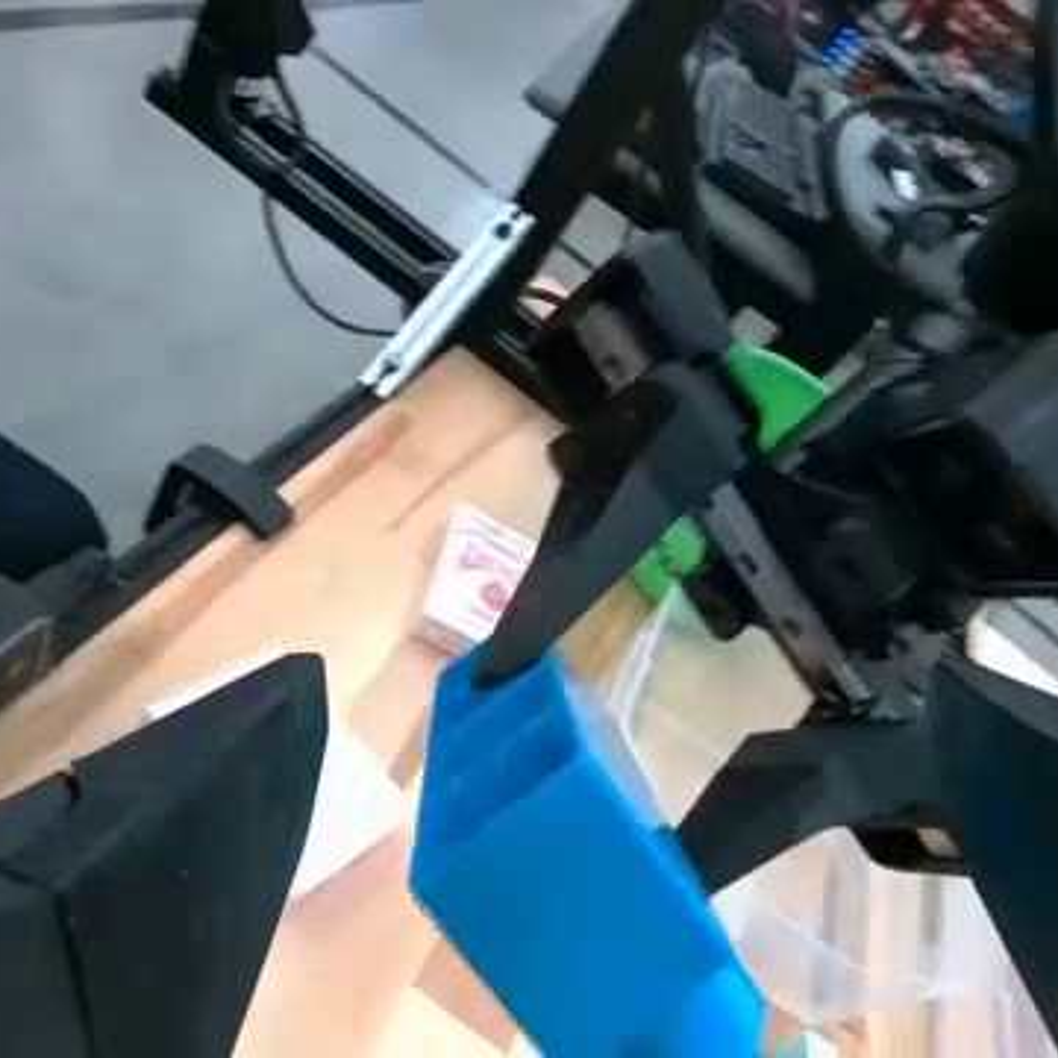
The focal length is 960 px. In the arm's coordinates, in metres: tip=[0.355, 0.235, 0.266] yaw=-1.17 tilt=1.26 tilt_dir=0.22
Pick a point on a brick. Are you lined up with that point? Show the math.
Brick: at (556, 856)
Going straight down, the gripper lands at: (468, 858)
Offset right in the image ≈ 0.011 m
Offset up in the image ≈ 0.001 m
Image right, in the arm's axes = (cos(yaw), sin(yaw)) = (cos(-1.17), sin(-1.17)) = (0.390, -0.921)
Image up, in the arm's axes = (-sin(yaw), cos(yaw)) = (0.921, 0.390)
Move = offset right * image right + offset up * image up = 0.011 * (0.390, -0.921) + 0.001 * (0.921, 0.390) = (0.005, -0.010) m
Target = tip + move = (0.355, 0.235) + (0.005, -0.010) = (0.360, 0.225) m
Distance to move = sqrt(0.005^2 + (-0.010)^2) = 0.011 m
Lined up (within 0.02 m)? 0.011 < 0.02, so yes
